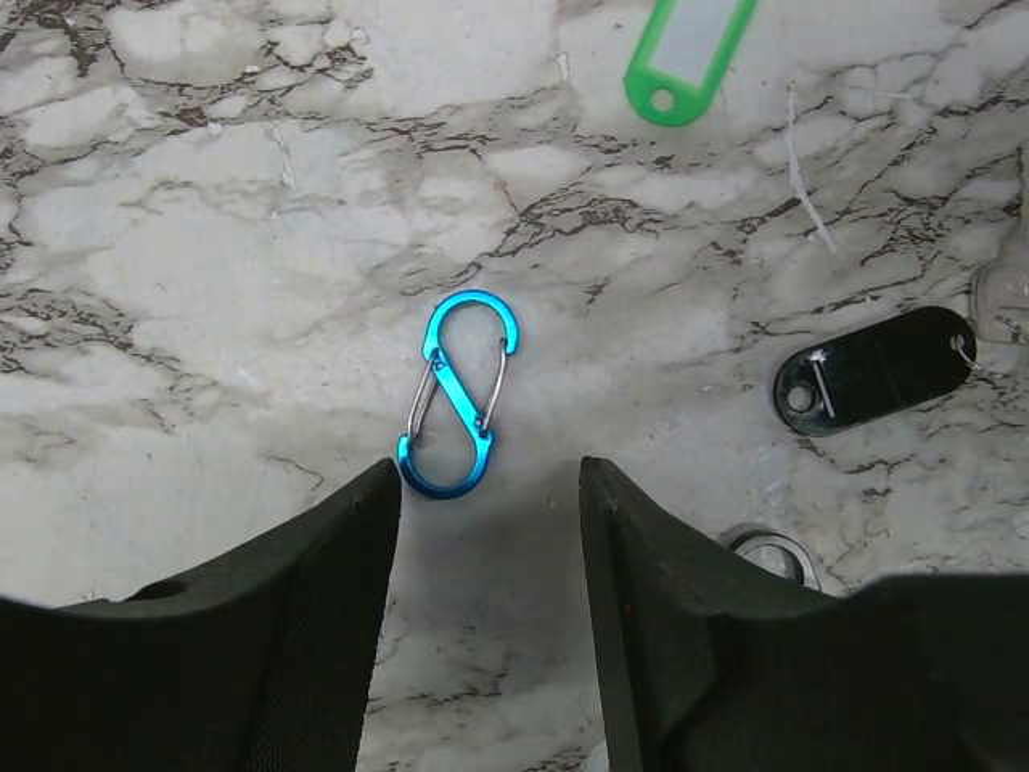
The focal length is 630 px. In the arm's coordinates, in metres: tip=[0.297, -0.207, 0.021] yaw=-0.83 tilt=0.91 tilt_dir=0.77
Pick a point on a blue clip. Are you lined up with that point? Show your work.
Blue clip: pixel (438, 362)
Spot straight below the gripper: (492, 470)
Error right in the image ≈ -0.013 m
Error up in the image ≈ 0.026 m
Image right, in the arm's axes = (cos(yaw), sin(yaw)) = (cos(-0.83), sin(-0.83)) = (0.675, -0.738)
Image up, in the arm's axes = (-sin(yaw), cos(yaw)) = (0.738, 0.675)
Move = error right × image right + error up × image up = -0.013 × (0.675, -0.738) + 0.026 × (0.738, 0.675) = (0.010, 0.027) m
Target = tip + move = (0.297, -0.207) + (0.010, 0.027) = (0.307, -0.180) m
Distance to move = √(0.010² + 0.027²) = 0.029 m
Lined up (within 0.02 m)? 0.029 ≥ 0.02, so no
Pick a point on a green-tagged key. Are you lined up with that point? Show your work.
Green-tagged key: pixel (692, 36)
Spot straight below the gripper: (492, 470)
Error right in the image ≈ 0.052 m
Error up in the image ≈ 0.107 m
Image right, in the arm's axes = (cos(yaw), sin(yaw)) = (cos(-0.83), sin(-0.83)) = (0.675, -0.738)
Image up, in the arm's axes = (-sin(yaw), cos(yaw)) = (0.738, 0.675)
Move = error right × image right + error up × image up = 0.052 × (0.675, -0.738) + 0.107 × (0.738, 0.675) = (0.114, 0.034) m
Target = tip + move = (0.297, -0.207) + (0.114, 0.034) = (0.411, -0.173) m
Distance to move = √(0.114² + 0.034²) = 0.119 m
Lined up (within 0.02 m)? 0.119 ≥ 0.02, so no
